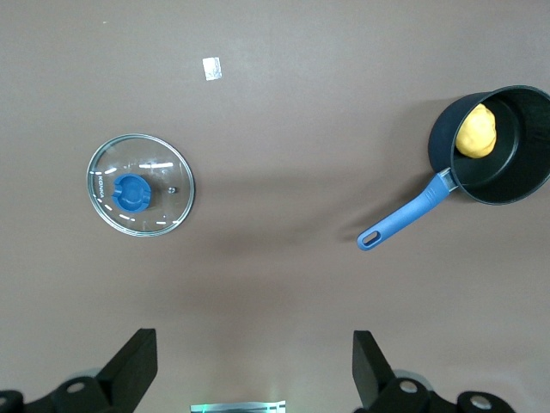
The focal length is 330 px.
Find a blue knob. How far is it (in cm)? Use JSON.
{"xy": [131, 197], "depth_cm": 50.6}
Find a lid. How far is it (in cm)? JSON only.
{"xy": [140, 178], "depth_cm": 49.1}
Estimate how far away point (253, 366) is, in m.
0.654
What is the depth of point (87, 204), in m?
0.545
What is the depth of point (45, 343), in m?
0.616
